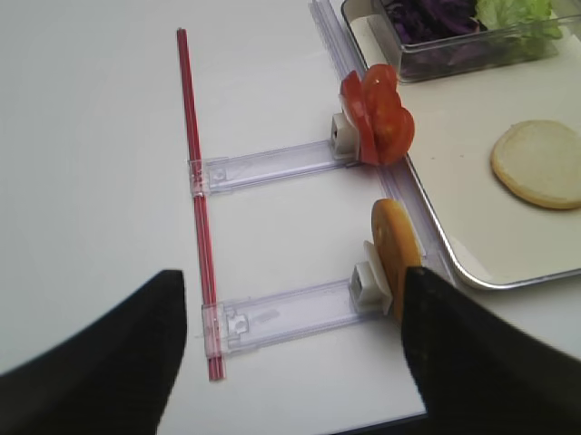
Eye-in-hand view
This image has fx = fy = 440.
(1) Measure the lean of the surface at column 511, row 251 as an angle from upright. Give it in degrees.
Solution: 89 degrees.
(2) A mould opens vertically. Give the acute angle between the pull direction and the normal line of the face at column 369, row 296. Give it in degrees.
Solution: 86 degrees.
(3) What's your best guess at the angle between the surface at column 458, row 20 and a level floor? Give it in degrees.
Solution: 15 degrees.
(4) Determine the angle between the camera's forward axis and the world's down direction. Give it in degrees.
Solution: 30 degrees.
